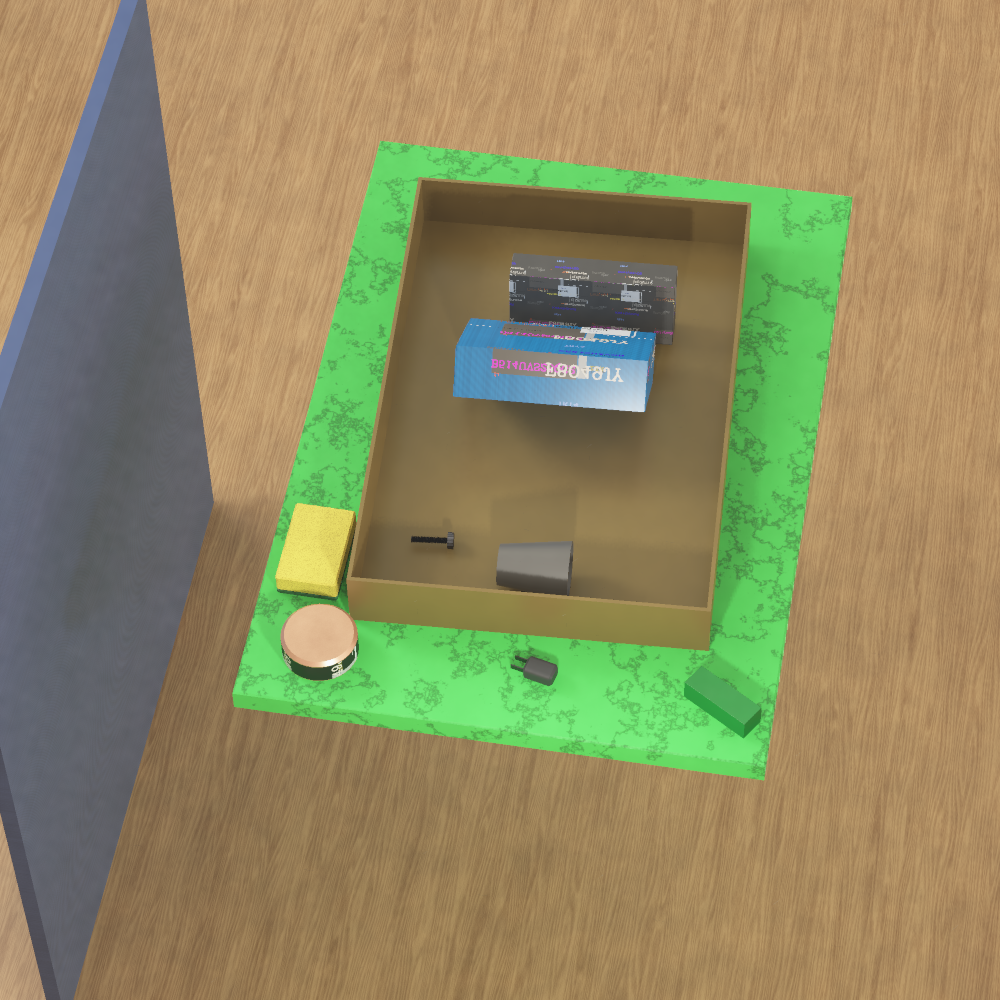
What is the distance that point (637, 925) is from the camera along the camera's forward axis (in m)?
4.539

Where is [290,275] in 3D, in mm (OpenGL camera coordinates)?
(-317, 340, -5232)

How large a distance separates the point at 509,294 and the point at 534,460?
25.3 cm

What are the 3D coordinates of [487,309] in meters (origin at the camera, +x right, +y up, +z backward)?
(-0.015, 0.227, -4.110)

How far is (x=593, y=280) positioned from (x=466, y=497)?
0.983 feet

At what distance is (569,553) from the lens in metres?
3.808

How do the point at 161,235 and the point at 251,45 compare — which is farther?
the point at 251,45

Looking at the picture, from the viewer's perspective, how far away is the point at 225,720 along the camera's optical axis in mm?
4745

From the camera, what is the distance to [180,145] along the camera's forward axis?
212.54 inches

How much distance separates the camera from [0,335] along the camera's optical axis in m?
5.169

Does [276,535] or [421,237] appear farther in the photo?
[421,237]

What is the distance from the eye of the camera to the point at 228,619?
4848 millimetres

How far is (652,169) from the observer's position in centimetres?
535.2

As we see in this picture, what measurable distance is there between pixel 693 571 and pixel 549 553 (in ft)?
0.573

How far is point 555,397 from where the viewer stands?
3.906 metres

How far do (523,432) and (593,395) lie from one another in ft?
0.427

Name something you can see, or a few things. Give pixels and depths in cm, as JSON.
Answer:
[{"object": "can", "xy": [319, 642], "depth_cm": 378.3}, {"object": "cup", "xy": [536, 567], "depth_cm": 380.9}]
